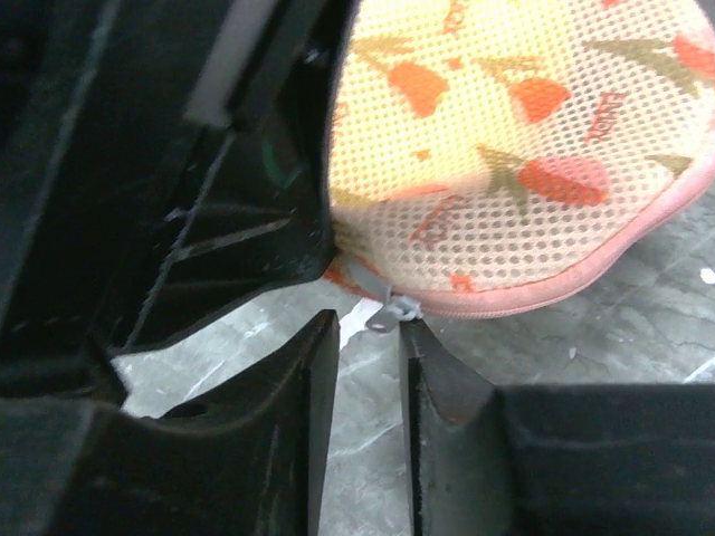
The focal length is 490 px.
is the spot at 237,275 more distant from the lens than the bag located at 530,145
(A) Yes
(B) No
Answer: B
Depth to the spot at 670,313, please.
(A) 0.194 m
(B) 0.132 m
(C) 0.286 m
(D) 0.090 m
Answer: A
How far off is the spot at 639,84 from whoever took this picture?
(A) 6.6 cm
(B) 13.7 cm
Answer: B
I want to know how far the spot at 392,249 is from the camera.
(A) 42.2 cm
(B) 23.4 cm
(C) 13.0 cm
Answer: C
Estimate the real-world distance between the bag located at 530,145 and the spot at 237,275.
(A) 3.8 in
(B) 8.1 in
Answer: A
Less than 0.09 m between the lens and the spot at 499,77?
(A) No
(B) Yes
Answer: A
